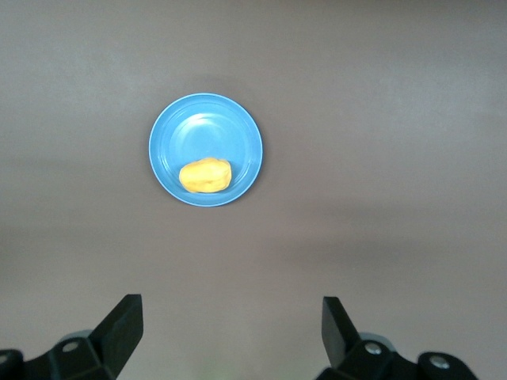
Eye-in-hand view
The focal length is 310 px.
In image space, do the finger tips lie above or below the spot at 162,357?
above
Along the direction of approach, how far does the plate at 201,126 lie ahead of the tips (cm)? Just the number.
40.1
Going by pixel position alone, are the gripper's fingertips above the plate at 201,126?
no
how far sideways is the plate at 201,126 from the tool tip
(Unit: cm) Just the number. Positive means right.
-8.1
